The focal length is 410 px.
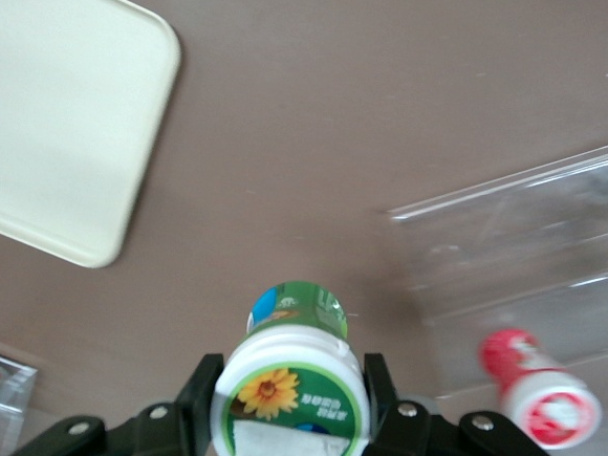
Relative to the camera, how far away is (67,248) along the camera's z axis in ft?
1.460

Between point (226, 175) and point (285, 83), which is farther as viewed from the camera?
point (226, 175)

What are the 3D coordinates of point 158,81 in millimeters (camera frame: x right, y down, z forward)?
(-140, -142, 393)

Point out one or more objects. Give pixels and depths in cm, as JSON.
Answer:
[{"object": "red-lidded canister", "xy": [535, 391], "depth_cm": 27.1}, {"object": "green gum", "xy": [290, 397], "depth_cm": 12.8}]

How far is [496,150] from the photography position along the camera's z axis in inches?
15.46

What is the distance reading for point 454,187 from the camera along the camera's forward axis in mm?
405

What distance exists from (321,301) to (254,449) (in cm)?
7.3

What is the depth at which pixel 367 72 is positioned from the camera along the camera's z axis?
0.382 m

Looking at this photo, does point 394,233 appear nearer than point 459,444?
No

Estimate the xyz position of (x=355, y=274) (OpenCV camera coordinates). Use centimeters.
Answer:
(5.6, 5.0, 43.6)

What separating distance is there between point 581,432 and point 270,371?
0.895 feet

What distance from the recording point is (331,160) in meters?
0.406

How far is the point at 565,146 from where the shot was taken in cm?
38.7

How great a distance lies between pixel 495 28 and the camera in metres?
0.365

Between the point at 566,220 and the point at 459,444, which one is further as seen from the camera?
the point at 566,220

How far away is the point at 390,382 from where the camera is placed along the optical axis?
118 mm

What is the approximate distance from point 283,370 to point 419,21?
0.355 m

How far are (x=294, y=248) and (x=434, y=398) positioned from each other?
0.248 m
